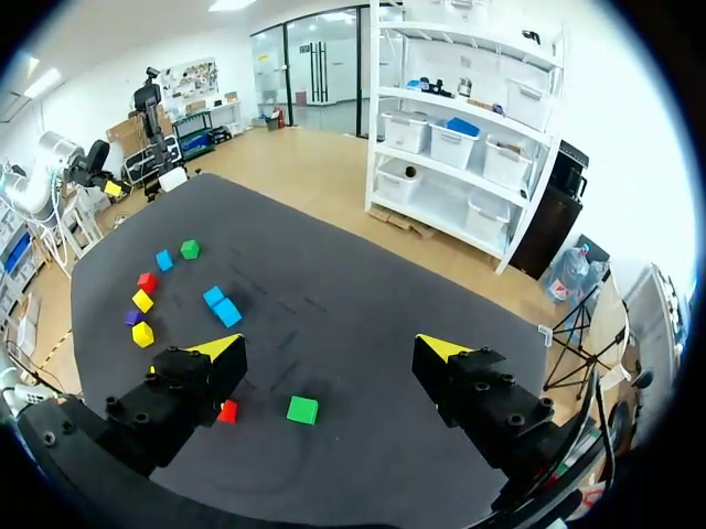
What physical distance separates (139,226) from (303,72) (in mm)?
3648

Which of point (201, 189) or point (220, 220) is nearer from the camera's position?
point (220, 220)

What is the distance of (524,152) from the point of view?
925 millimetres

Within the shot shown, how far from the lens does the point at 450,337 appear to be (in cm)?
31.7

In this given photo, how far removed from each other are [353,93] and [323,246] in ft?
10.81

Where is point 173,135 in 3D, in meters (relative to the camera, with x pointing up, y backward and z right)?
(1.742, -2.369, -2.343)

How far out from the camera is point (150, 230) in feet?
1.72

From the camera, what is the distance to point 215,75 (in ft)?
8.55

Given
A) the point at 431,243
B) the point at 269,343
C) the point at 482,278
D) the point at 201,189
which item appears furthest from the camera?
the point at 431,243

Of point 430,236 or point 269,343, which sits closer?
point 269,343

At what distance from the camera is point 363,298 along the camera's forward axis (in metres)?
0.38

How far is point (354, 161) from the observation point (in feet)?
8.29

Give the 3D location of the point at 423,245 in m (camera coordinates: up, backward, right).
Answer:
(0.081, -1.541, 0.586)

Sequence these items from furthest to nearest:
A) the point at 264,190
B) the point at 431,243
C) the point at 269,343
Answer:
the point at 264,190, the point at 431,243, the point at 269,343

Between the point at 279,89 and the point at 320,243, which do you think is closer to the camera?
the point at 320,243

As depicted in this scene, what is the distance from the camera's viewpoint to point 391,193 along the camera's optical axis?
159.0cm

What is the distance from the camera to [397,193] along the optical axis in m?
1.55

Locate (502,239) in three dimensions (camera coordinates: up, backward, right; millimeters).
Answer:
(119, -1320, 1134)

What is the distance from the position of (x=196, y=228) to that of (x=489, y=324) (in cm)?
67.9

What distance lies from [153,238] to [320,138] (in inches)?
124.26

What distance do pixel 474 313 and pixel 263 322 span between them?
354 millimetres

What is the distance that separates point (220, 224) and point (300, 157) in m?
2.38

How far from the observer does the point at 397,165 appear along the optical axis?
5.047ft
